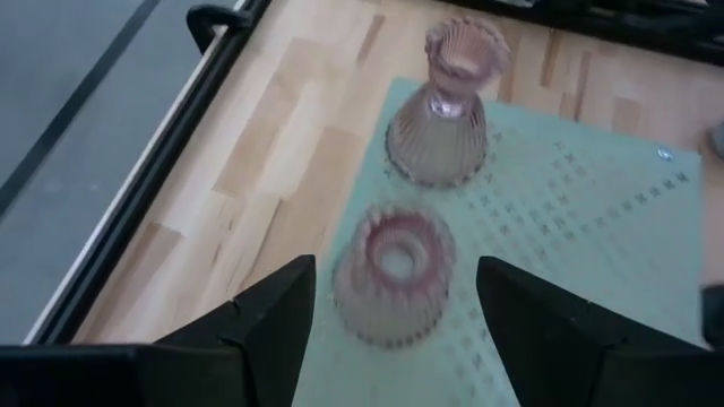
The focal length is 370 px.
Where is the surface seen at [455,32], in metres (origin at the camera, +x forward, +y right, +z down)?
(0.194, 0.048, -0.093)

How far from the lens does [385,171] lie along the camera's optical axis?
27.1 cm

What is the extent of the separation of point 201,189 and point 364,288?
27.7cm

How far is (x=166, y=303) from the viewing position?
368 millimetres

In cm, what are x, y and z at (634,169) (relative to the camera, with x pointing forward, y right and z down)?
(26.7, 19.8, -2.8)

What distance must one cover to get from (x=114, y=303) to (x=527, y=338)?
41.4cm

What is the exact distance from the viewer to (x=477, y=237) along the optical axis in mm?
250

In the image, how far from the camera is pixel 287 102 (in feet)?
1.517

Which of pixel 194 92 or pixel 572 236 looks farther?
pixel 194 92

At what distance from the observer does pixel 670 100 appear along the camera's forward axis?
18.09 inches

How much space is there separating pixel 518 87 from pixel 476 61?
12.43 inches

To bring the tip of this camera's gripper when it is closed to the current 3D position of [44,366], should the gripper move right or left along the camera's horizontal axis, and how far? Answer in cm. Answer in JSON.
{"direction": "left", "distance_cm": 4.2}

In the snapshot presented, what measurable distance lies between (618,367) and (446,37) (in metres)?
0.180

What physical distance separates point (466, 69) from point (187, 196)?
1.127 feet

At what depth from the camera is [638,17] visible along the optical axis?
1.523ft

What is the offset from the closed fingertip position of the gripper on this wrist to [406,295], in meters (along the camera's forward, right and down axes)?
(0.111, 0.015, 0.034)

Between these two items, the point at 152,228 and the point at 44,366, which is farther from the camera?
the point at 152,228

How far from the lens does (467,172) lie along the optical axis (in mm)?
255

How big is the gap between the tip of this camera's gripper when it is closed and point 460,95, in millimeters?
123

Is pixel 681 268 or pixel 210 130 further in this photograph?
pixel 210 130

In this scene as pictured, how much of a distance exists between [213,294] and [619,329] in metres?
0.372

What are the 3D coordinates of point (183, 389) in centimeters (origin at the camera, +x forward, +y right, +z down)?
(4.3, -2.2, 2.2)

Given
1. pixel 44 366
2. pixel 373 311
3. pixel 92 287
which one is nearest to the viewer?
pixel 44 366

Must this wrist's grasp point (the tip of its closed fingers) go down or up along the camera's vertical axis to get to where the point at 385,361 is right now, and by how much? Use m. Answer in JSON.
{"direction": "down", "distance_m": 0.074}

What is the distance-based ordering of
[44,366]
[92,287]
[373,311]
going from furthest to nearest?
[92,287] → [373,311] → [44,366]

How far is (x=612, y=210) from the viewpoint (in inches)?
10.08

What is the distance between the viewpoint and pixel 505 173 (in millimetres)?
268
